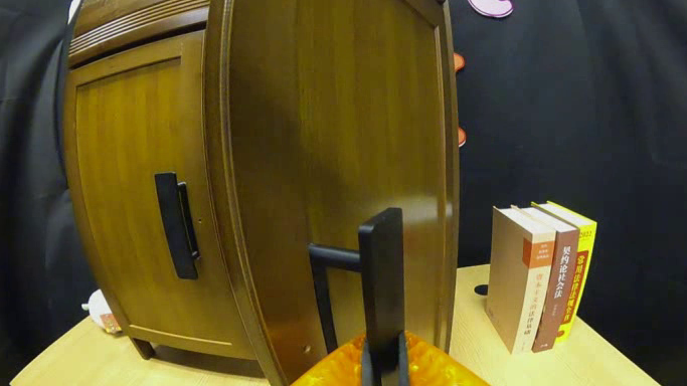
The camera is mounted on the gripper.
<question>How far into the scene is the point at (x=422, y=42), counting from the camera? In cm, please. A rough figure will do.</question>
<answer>30 cm</answer>
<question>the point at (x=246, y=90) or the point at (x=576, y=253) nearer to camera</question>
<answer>The point at (x=246, y=90)</answer>
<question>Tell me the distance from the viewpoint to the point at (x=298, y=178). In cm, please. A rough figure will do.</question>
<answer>17 cm</answer>
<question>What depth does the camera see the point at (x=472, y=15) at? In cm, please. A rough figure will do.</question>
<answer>81 cm</answer>
